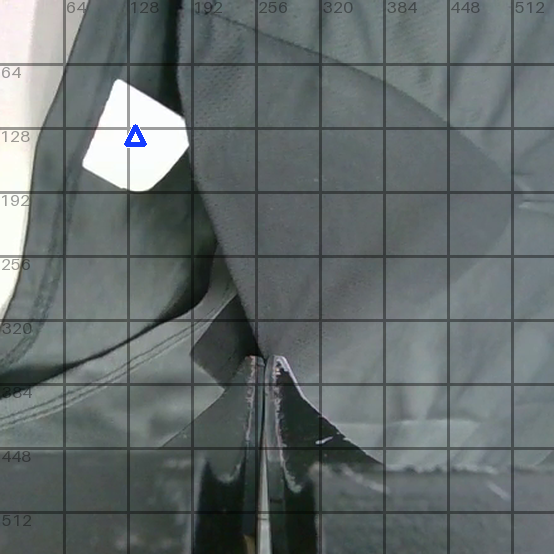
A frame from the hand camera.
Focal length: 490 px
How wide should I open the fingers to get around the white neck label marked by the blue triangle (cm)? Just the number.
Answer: 2.6
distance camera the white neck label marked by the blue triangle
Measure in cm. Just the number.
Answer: 15.1
